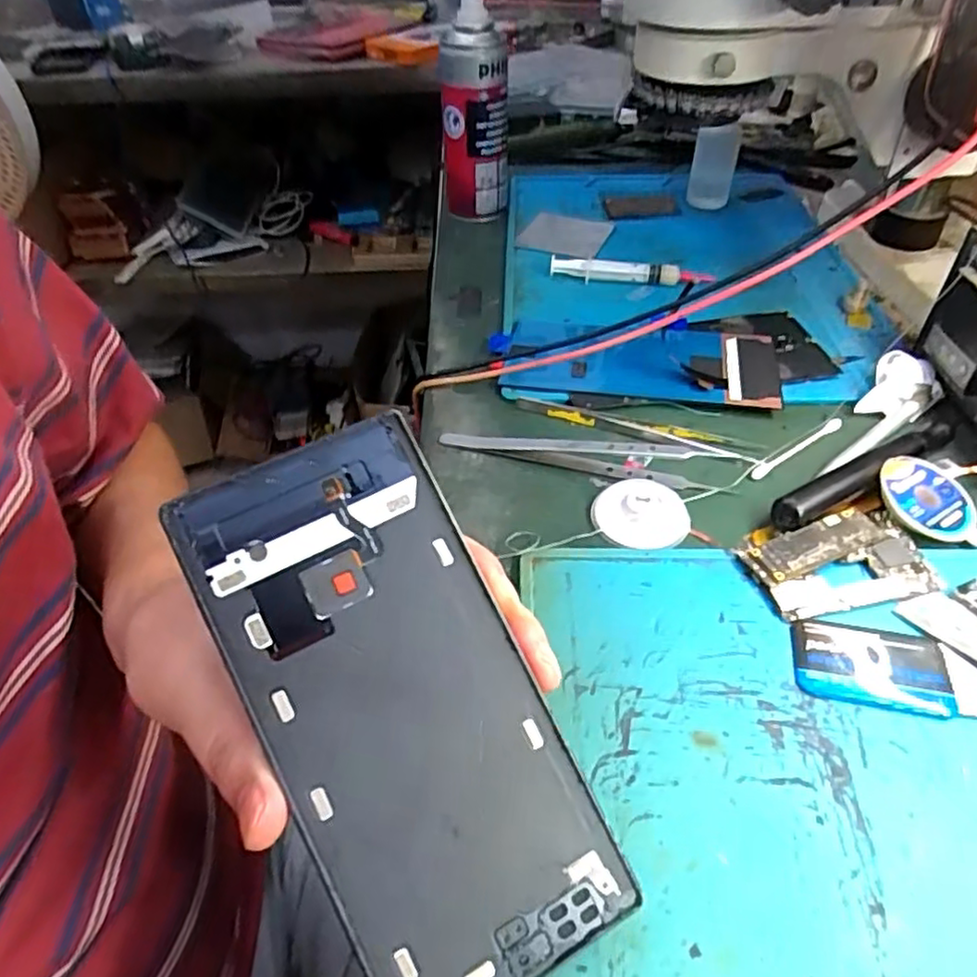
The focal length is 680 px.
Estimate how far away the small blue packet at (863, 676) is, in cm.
26.1
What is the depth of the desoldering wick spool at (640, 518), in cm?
32.1
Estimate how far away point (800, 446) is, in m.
0.353
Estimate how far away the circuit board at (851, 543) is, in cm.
29.5
